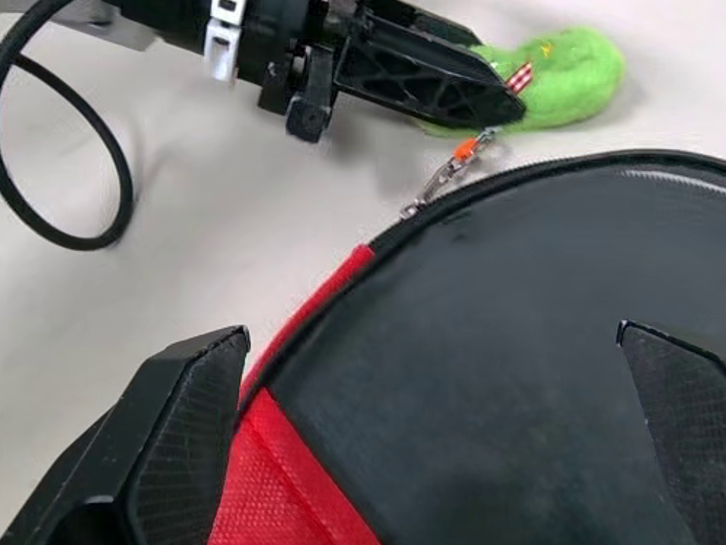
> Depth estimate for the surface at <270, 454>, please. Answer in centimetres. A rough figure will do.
Maybe 14 centimetres.
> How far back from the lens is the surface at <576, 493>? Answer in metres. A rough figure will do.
About 0.14 metres.
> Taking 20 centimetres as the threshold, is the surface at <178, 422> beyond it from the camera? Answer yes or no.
no
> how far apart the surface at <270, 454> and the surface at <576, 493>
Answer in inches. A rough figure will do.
Just about 3 inches.
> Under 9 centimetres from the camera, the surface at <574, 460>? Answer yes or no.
no
